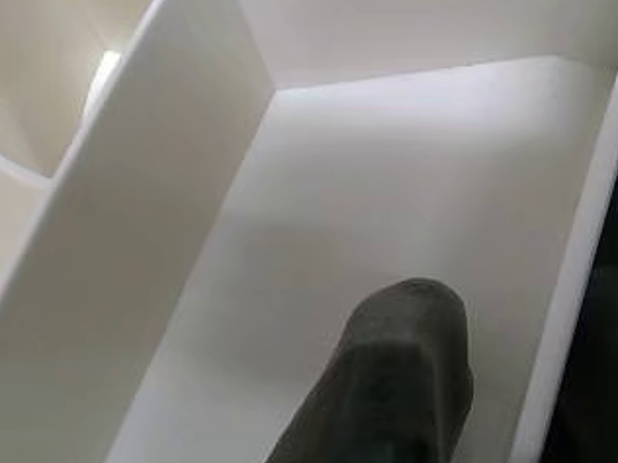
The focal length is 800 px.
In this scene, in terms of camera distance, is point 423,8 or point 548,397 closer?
point 548,397

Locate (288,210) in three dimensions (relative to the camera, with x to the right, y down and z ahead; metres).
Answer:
(-0.003, -0.003, 0.136)

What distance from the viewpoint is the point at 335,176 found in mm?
137

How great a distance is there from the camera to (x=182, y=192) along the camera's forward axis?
13.2 centimetres

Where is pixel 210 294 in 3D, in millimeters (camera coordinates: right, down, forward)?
(-15, 10, 132)

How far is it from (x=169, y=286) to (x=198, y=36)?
0.04m

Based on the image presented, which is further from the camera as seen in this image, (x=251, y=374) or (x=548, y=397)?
(x=251, y=374)

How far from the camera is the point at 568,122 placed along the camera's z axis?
128 millimetres

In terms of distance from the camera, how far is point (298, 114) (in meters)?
0.14

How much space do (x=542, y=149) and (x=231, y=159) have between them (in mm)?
53

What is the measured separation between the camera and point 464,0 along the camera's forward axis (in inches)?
4.99

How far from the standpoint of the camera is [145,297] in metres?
0.13

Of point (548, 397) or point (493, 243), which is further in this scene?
point (493, 243)

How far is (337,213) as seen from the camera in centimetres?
13.3

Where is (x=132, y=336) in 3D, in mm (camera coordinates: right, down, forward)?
(-26, 16, 126)

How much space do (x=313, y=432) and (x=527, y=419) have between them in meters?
0.02

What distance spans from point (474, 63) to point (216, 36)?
4.3 centimetres

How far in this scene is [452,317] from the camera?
0.09m

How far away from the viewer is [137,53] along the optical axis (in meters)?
0.12

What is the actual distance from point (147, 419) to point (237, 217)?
3.5 centimetres

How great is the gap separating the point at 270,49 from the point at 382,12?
0.072ft
